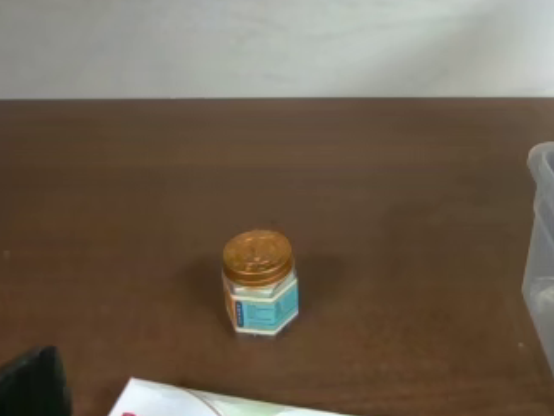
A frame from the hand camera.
Check whether the distance from the camera to pixel [340, 159] exceeds 30 cm.
A. Yes
B. No
=> A
So how far away from us is pixel [391, 159] in this picture?
A. 50 cm
B. 120 cm
C. 77 cm
=> A
How far into the scene is pixel [150, 24], counting from the camera?
A. 30 cm
B. 59 cm
=> B
What distance is pixel [48, 62] from the camera at?
A. 63 cm
B. 95 cm
=> A
Find the difference in distance from the camera, pixel [372, 96] versus pixel [413, 319].
A. 7 cm
B. 29 cm
C. 3 cm
D. 14 cm
=> B
Tell me the distance between the camera and pixel [248, 157].
A. 78 cm
B. 51 cm
C. 33 cm
D. 120 cm
=> B
